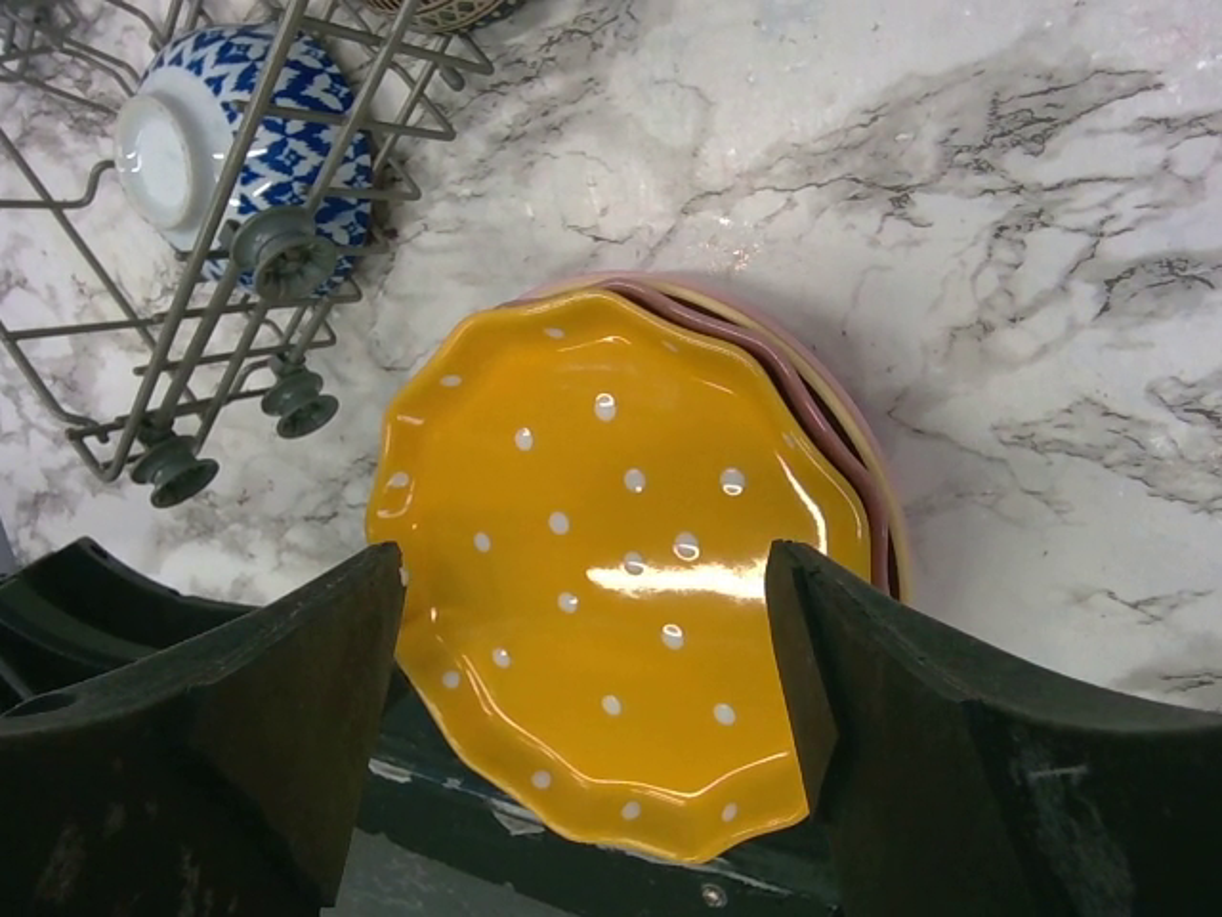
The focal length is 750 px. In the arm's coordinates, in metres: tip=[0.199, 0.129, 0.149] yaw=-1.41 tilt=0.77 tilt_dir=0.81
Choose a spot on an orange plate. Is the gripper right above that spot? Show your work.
Orange plate: pixel (596, 469)
Where the gripper would land: (753, 452)
Error right in the image ≈ -0.056 m
Error up in the image ≈ -0.013 m
Image right, in the arm's axes = (cos(yaw), sin(yaw)) = (cos(-1.41), sin(-1.41)) = (0.160, -0.987)
Image up, in the arm's axes = (-sin(yaw), cos(yaw)) = (0.987, 0.160)
Move = error right * image right + error up * image up = -0.056 * (0.160, -0.987) + (-0.013) * (0.987, 0.160) = (-0.022, 0.053) m
Target = tip + move = (0.199, 0.129) + (-0.022, 0.053) = (0.177, 0.182) m
Distance to move = sqrt((-0.022)^2 + 0.053^2) = 0.057 m
Lined up (within 0.02 m)? 0.057 >= 0.02, so no
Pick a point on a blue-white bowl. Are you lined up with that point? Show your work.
Blue-white bowl: pixel (180, 123)
Where the gripper would land: (753, 452)
Error right in the image ≈ -0.214 m
Error up in the image ≈ 0.108 m
Image right, in the arm's axes = (cos(yaw), sin(yaw)) = (cos(-1.41), sin(-1.41)) = (0.160, -0.987)
Image up, in the arm's axes = (-sin(yaw), cos(yaw)) = (0.987, 0.160)
Move = error right * image right + error up * image up = -0.214 * (0.160, -0.987) + 0.108 * (0.987, 0.160) = (0.072, 0.228) m
Target = tip + move = (0.199, 0.129) + (0.072, 0.228) = (0.271, 0.357) m
Distance to move = sqrt(0.072^2 + 0.228^2) = 0.239 m
Lined up (within 0.02 m)? 0.239 >= 0.02, so no
